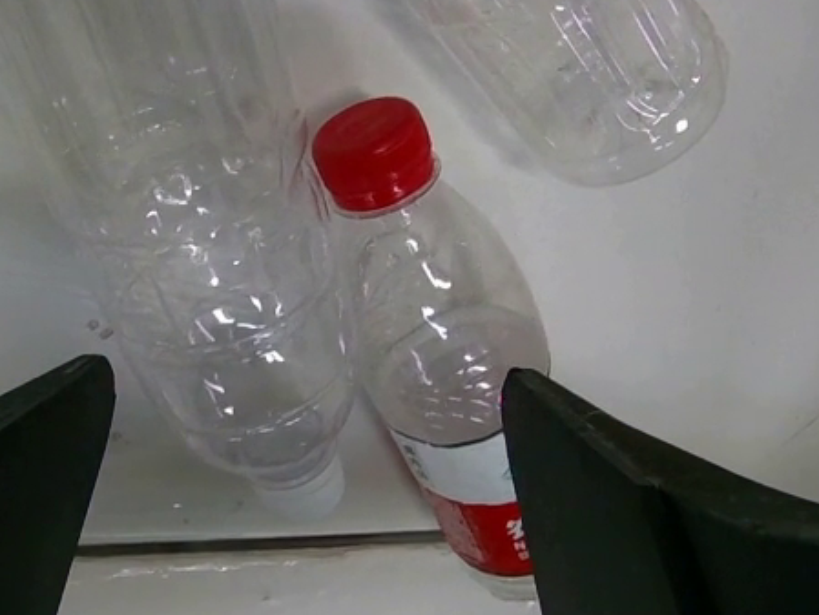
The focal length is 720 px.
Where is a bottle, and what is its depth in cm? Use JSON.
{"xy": [447, 318], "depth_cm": 22.3}
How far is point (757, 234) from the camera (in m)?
0.362
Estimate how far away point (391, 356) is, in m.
0.232
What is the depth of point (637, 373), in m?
0.364
